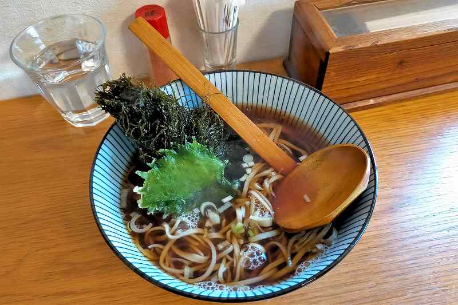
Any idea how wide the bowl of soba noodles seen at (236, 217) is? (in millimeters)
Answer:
About 195 mm.
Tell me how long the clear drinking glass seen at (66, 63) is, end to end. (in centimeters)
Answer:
9 cm or so.
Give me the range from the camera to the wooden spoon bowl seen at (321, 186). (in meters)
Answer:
The wooden spoon bowl seen at (321, 186) sits about 0.36 m away.
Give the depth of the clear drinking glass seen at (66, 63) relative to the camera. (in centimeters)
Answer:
About 42 cm from the camera.
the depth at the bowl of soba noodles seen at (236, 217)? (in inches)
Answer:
That's 15 in.
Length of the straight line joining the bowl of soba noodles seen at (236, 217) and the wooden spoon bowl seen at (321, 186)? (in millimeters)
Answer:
About 65 mm, straight-line.
